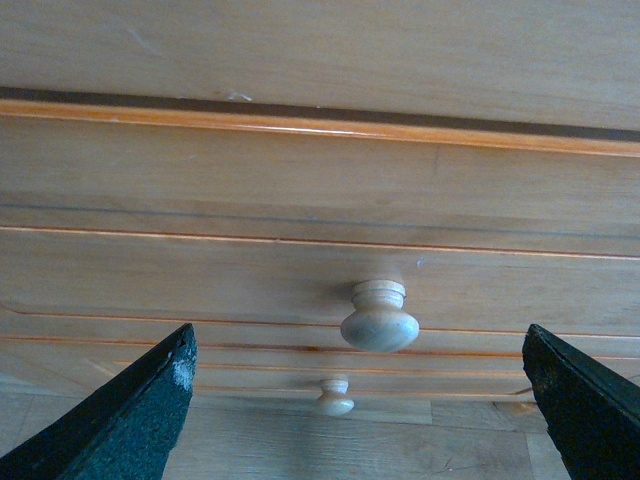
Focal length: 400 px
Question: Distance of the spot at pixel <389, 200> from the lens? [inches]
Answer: about 3.4 inches

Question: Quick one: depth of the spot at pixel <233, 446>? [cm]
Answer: about 40.3 centimetres

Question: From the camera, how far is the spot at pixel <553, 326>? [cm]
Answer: about 15.8 centimetres

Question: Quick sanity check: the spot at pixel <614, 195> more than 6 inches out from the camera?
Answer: nope

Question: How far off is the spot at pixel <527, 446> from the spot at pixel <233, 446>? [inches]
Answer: about 12.2 inches

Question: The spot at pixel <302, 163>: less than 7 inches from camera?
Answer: yep

